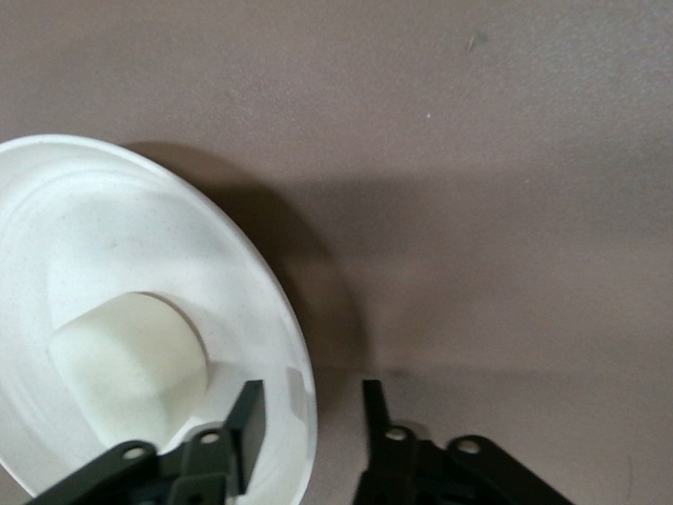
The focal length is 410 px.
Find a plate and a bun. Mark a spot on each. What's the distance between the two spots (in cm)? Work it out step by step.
Plate: at (158, 210), depth ≈ 16.5 cm
Bun: at (131, 363), depth ≈ 15.6 cm
Gap across the image ≈ 6.0 cm
Depth gap = 16.5 - 15.6 = 0.9 cm
Straight-line distance = sqrt(gap across the image^2 + depth gap^2) = sqrt(6.0^2 + 0.9^2) = 6.1 cm
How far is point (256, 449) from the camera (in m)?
0.144
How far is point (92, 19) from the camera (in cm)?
16.1
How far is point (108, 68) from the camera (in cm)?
16.4
